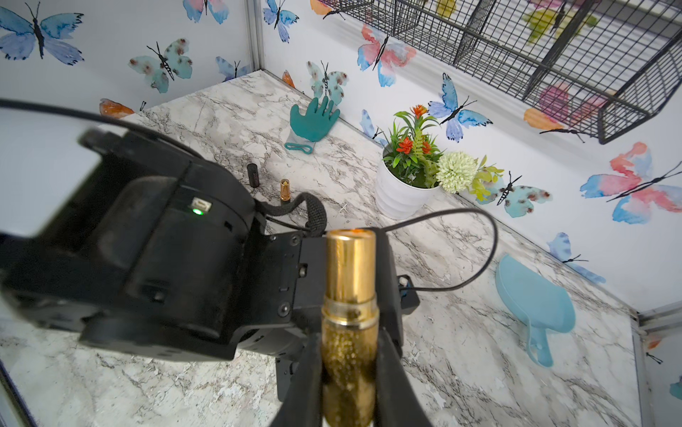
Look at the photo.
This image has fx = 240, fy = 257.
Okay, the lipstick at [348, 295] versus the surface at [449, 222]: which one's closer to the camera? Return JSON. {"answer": "lipstick at [348, 295]"}
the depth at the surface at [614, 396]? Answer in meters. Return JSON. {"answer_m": 0.389}
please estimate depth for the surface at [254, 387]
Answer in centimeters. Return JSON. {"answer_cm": 31.0}
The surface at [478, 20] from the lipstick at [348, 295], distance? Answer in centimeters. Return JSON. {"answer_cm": 51.2}
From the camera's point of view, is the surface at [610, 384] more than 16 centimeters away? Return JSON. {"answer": true}
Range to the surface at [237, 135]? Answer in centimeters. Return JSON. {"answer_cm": 57.1}
